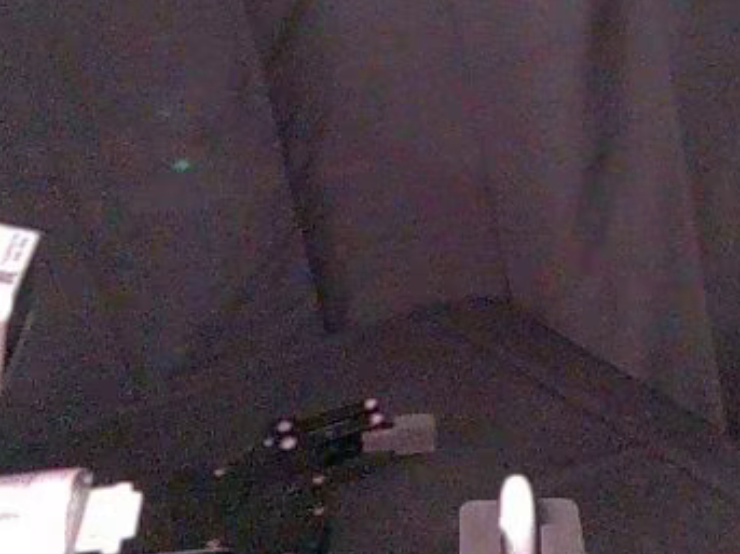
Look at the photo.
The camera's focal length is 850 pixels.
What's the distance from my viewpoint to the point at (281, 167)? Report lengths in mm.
Around 769mm
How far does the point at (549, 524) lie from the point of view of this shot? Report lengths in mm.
Around 150mm
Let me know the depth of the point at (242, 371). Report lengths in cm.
Around 79.3cm
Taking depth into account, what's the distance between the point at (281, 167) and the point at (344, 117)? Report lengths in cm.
Around 7.2cm
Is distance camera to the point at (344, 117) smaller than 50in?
Yes
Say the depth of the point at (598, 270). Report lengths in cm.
Around 83.1cm
